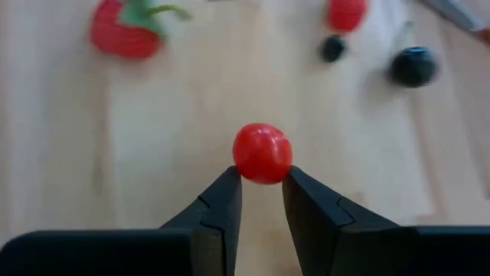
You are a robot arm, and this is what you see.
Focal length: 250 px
### Give the straight-line distance between the small round red fruit at [262, 154] and the tool tip. Answer in centimeters. No need to be exact. Don't use digits.
two centimetres

